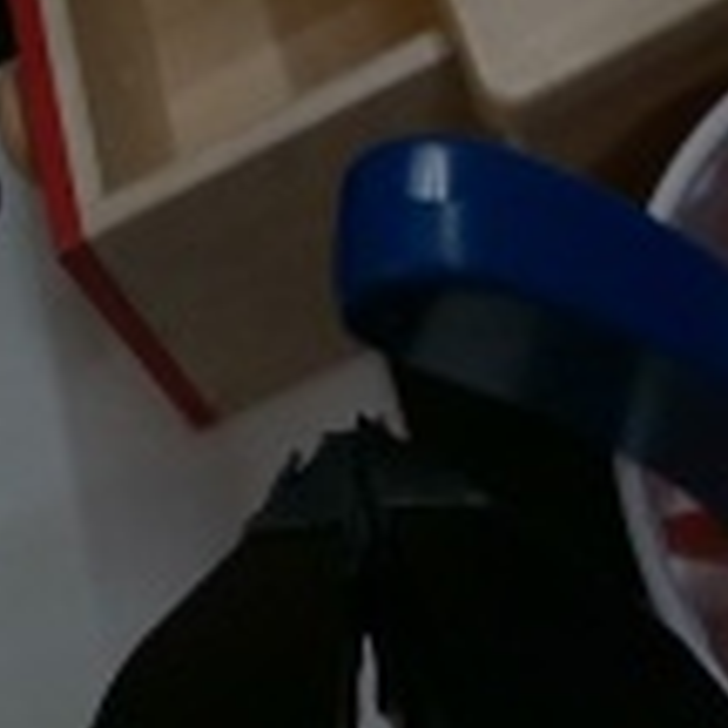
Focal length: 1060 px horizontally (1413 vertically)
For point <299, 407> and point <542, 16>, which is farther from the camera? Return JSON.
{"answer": "point <299, 407>"}
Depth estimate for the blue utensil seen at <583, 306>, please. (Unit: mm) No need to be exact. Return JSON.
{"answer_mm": 134}
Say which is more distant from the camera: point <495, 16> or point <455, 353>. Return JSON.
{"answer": "point <495, 16>"}
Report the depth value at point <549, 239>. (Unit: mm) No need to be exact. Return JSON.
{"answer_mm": 132}
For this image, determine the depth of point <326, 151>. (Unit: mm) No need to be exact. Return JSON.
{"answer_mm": 230}
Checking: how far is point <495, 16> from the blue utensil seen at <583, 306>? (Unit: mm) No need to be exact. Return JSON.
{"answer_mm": 84}
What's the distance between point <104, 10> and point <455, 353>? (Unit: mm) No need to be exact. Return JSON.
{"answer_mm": 170}
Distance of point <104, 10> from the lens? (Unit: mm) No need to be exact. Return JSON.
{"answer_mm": 276}
